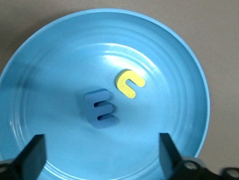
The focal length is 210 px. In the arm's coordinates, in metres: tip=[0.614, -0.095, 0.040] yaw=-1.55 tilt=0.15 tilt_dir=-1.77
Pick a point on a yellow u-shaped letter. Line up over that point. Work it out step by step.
Yellow u-shaped letter: pixel (123, 79)
Spot straight below the gripper: (99, 119)
Gap right in the picture ~ 0.024 m
Gap up in the picture ~ 0.040 m
Picture right, in the arm's axes = (cos(yaw), sin(yaw)) = (cos(-1.55), sin(-1.55)) = (0.021, -1.000)
Picture up, in the arm's axes = (-sin(yaw), cos(yaw)) = (1.000, 0.021)
Move = gap right * picture right + gap up * picture up = 0.024 * (0.021, -1.000) + 0.040 * (1.000, 0.021) = (0.041, -0.023) m
Goal = tip + move = (0.614, -0.095) + (0.041, -0.023) = (0.655, -0.118) m
Distance to move = sqrt(0.041**2 + (-0.023)**2) = 0.047 m
Lined up already (within 0.02 m)? 0.047 >= 0.02, so no
